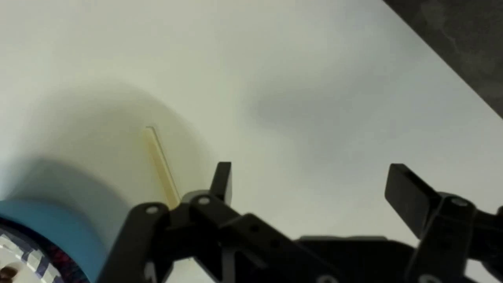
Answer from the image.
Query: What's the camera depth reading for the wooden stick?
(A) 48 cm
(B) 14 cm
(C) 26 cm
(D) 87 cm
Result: (C)
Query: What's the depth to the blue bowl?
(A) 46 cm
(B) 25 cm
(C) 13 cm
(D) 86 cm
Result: (B)
